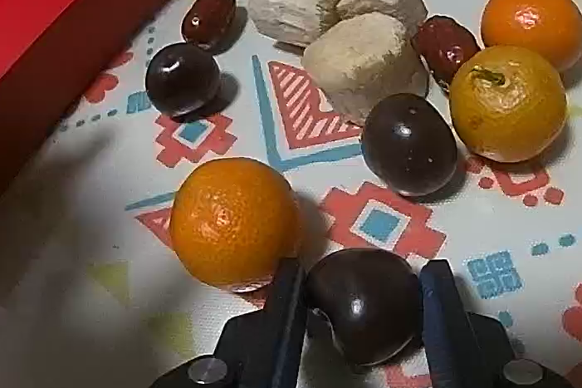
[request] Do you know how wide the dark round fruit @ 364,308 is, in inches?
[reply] 0.9 inches.
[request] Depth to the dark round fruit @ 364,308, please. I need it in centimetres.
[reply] 11.1 centimetres.
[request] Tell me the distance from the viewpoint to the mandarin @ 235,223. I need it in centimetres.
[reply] 11.9 centimetres.
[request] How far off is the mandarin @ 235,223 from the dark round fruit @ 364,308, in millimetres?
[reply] 37 millimetres.
